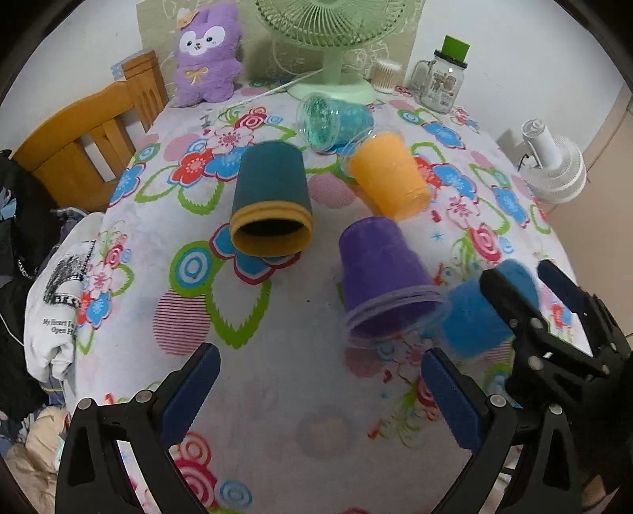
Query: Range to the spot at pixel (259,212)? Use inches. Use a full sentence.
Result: Seen from the camera, the spot at pixel (259,212) lies at a depth of 6.5 in.
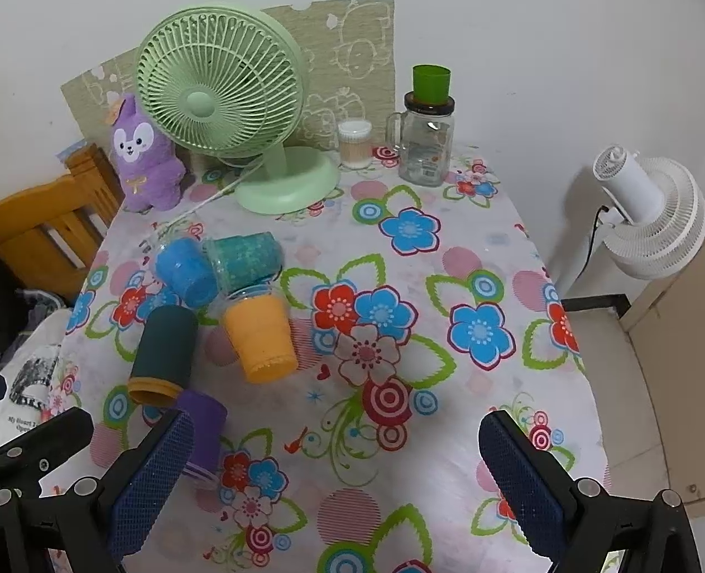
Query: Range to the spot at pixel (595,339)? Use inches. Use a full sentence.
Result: Seen from the camera, the spot at pixel (595,339) lies at a depth of 44.0 in.
